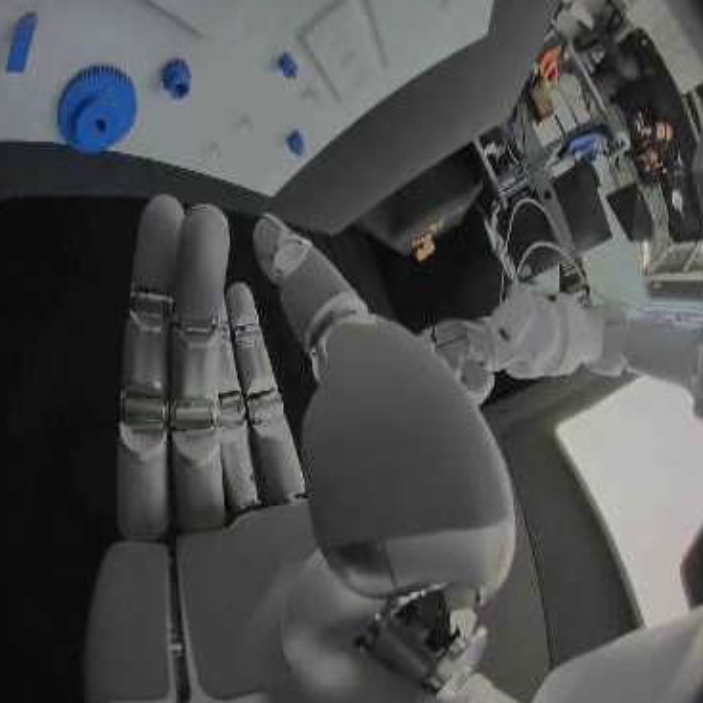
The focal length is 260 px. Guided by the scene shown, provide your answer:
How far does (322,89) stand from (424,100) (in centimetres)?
20.3

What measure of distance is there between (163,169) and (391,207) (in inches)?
46.87

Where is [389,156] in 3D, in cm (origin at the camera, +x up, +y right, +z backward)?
(31.3, 8.7, -46.9)

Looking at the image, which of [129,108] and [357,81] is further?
[357,81]

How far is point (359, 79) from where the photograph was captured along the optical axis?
9.08 inches

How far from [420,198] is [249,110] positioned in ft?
3.853

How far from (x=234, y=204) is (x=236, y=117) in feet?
0.507

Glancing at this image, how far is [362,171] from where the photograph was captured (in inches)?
18.66

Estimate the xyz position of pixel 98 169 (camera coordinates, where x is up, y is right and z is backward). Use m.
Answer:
(0.135, -0.219, -0.135)

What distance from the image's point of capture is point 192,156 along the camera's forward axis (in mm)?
203

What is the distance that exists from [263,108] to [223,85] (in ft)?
0.184

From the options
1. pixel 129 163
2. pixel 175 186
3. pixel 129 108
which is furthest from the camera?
pixel 175 186

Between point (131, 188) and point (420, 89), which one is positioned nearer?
point (131, 188)

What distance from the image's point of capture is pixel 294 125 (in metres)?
0.256

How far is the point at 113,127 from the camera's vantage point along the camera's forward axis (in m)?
0.102

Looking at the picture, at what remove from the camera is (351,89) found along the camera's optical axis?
241mm

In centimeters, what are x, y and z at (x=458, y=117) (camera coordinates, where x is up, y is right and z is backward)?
(37.0, 23.1, -42.5)

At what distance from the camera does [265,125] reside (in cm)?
23.0

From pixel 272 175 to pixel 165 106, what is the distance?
196 mm

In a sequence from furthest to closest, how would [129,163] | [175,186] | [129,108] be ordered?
[175,186] → [129,163] → [129,108]

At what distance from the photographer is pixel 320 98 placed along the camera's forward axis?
0.237 m

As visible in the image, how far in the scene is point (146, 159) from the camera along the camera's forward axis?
0.553 ft
